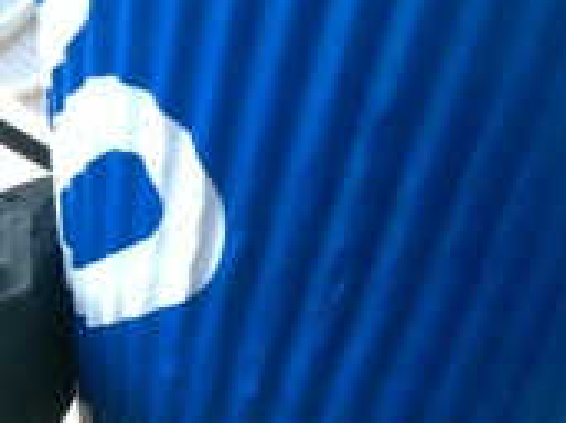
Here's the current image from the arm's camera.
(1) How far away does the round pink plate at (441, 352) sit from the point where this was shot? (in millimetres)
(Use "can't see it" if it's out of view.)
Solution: can't see it
(2) Given 100 millimetres, is the spot at (259, 408) nearer the camera than that? (Y/N)
Solution: Y
(3) Find a ribbed paper cup and give the pixel. (Use "can't see it" if it's out of view.)
Solution: (382, 196)
(4) What's the depth to the spot at (8, 219)? (in millimetres)
Solution: 90
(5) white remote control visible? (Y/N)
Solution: N
